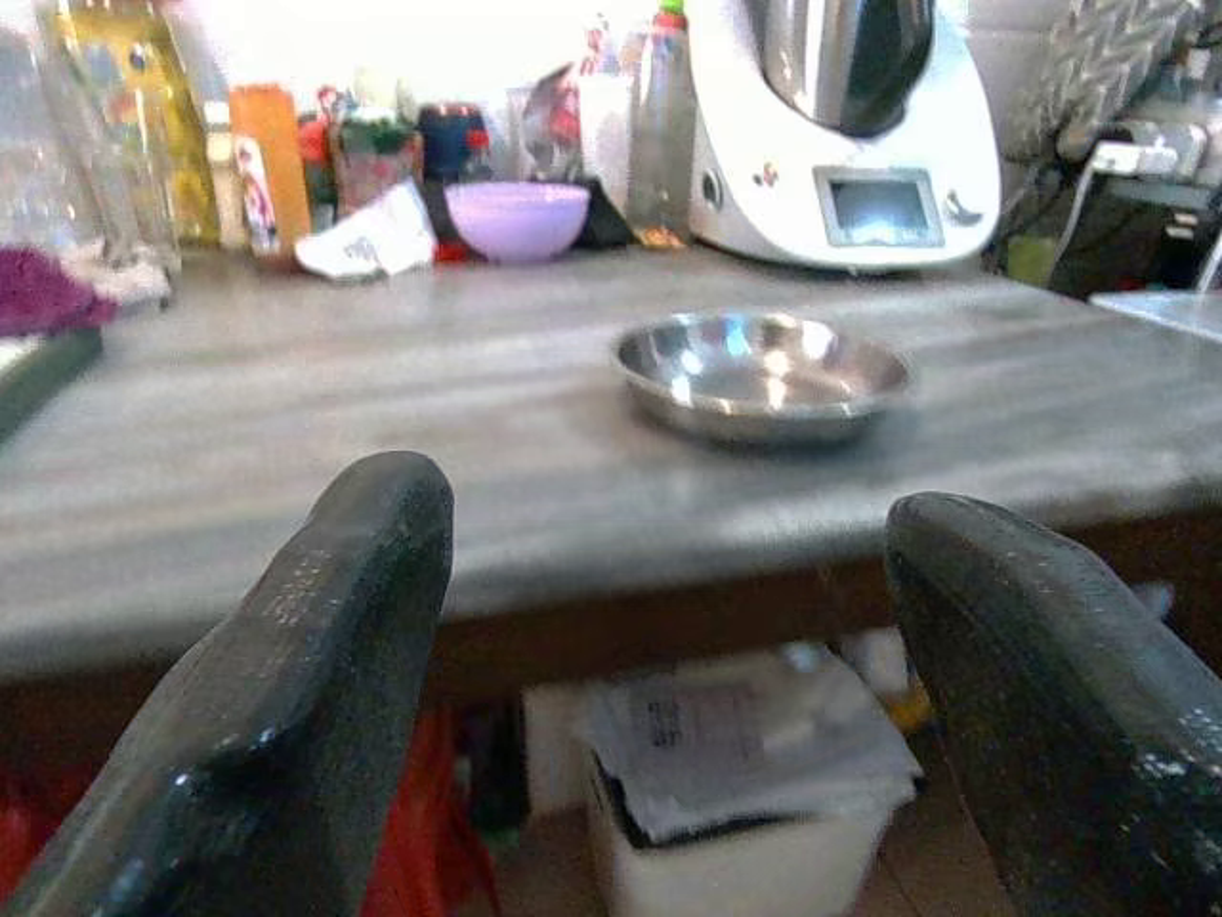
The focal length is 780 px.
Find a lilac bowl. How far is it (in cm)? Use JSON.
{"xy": [516, 220], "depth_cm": 70.8}
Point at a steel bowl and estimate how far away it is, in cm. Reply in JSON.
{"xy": [736, 377], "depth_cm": 43.7}
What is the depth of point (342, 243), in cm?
70.4
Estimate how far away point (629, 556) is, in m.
0.296
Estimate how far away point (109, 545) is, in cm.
28.5
